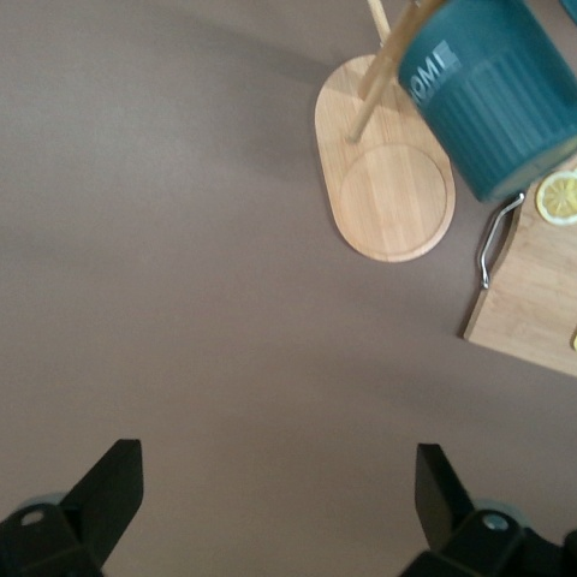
Would the jaws have to travel up or down in the wrist-cam image to be aimed directly at the cup at pixel [491, 84]? up
how far left-right is the cup at pixel [491, 84] relative to the hand right: 10.5 centimeters
Would the gripper still be short of the cup at pixel [491, 84] after advancing 6 centimeters in the direction it points? yes
